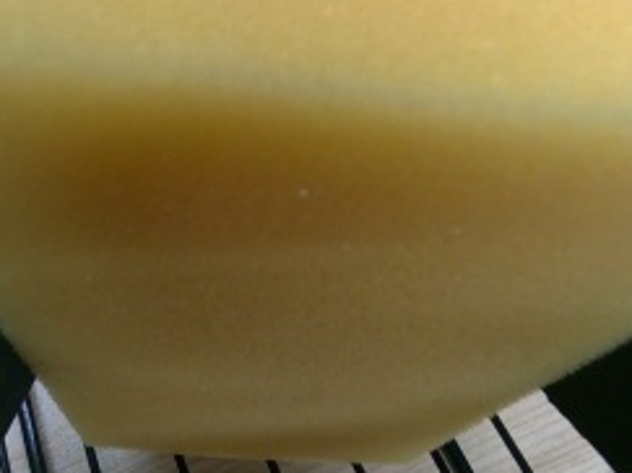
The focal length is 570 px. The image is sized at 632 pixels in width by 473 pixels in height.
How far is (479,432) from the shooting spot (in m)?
0.172

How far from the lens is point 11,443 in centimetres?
14.5

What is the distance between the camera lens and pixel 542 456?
172 millimetres

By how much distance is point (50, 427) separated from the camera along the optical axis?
14.8 centimetres

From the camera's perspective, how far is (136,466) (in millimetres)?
149
